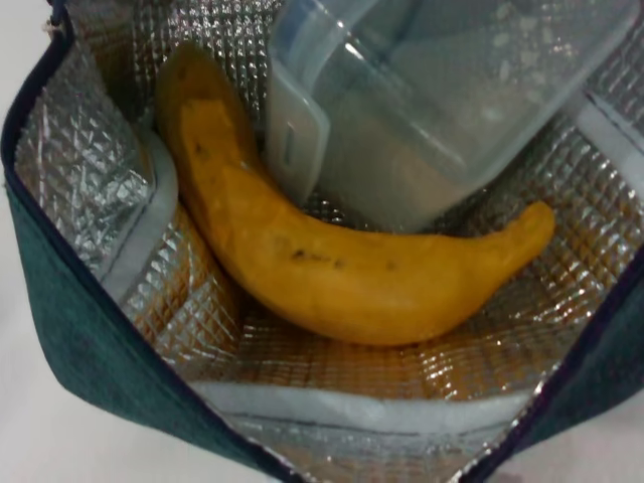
**Find the distance between the surface at (417, 294) and the camera. I need it in cm. Return JSON.**
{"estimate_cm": 19.6}

**Let me know the depth of the surface at (33, 415). I need it in cm. Return JSON.**
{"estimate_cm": 26.7}

**Please compare the surface at (460, 281) and the surface at (13, 318) and say which is nearer to the camera. Return JSON.**
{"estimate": "surface at (460, 281)"}

**Please give distance of the surface at (16, 455) from the surface at (417, 294). I need it in cm. Return JSON.**
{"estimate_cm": 18.8}

**distance camera the surface at (16, 455)
I need it in cm. Return JSON.**
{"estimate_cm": 26.1}

**Does the camera see the surface at (468, 257) from a shorter distance than the surface at (625, 456)? Return JSON.**
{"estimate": true}

